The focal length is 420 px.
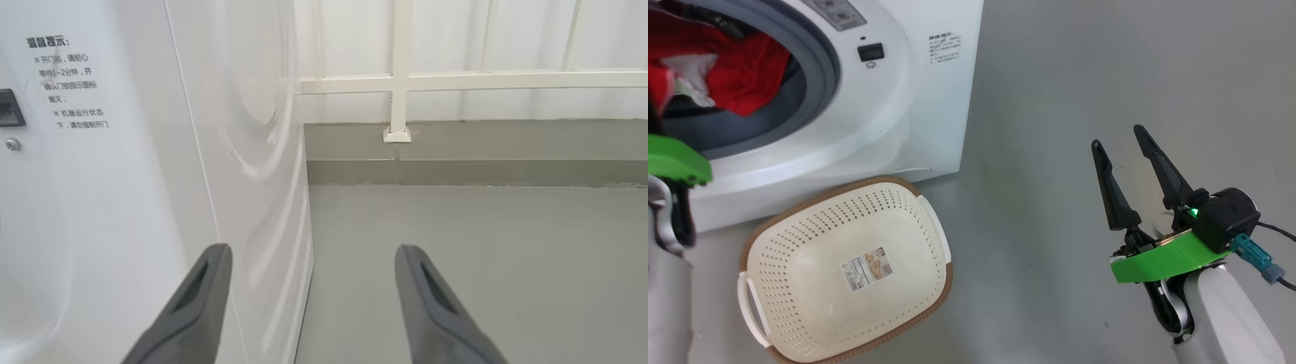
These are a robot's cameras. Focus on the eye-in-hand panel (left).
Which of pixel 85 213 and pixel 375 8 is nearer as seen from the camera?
pixel 85 213

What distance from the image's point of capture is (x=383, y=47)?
48.36 inches

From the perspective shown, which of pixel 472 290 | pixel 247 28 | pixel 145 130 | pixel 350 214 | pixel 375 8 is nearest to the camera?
pixel 145 130

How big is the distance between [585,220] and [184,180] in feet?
3.164

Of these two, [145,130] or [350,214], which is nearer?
[145,130]

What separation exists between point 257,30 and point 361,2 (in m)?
0.862

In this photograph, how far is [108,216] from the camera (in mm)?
241

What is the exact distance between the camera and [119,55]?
19.7 cm

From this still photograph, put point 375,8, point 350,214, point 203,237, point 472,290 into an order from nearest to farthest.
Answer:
1. point 203,237
2. point 472,290
3. point 350,214
4. point 375,8

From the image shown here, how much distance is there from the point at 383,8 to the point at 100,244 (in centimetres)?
111.2

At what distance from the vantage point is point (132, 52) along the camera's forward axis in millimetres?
203

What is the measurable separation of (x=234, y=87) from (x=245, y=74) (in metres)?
0.035

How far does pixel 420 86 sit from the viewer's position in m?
1.166

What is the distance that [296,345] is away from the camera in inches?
24.82

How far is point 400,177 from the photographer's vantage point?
1.113 metres

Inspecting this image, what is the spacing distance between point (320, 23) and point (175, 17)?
1.034m

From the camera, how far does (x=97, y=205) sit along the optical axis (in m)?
0.237

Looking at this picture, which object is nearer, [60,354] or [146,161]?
[146,161]

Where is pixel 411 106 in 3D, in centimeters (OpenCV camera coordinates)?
(26.7, -23.2, 132.6)

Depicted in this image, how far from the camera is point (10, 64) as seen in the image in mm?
201

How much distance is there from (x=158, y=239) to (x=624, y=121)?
141.6cm

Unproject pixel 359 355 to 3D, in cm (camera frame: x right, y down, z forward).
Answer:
(5.5, 27.5, 63.1)

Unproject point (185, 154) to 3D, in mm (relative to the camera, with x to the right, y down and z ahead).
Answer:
(-87, -17, 256)
